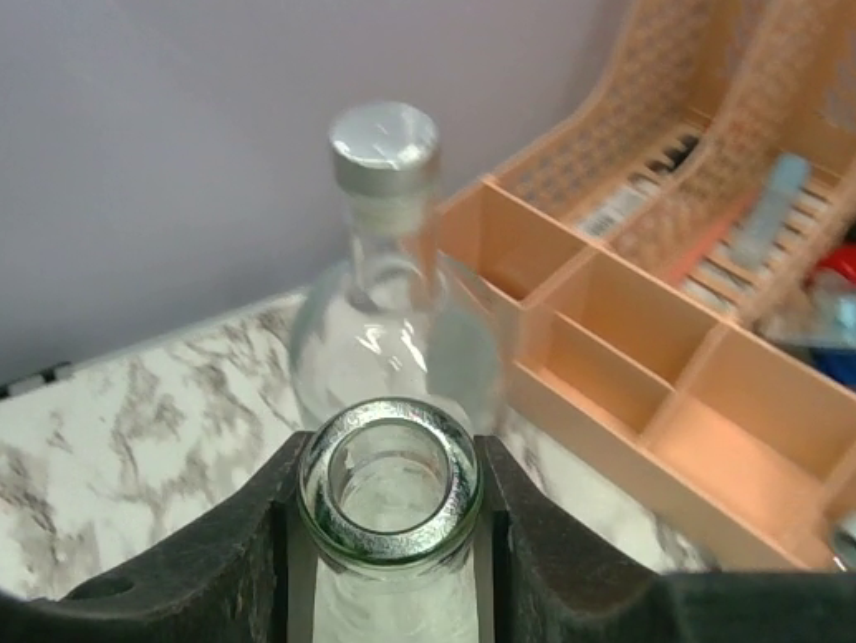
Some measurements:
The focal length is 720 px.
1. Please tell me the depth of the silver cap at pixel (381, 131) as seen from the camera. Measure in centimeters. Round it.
Approx. 21 cm.
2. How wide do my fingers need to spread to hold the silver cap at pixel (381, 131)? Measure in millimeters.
Approx. 30 mm.
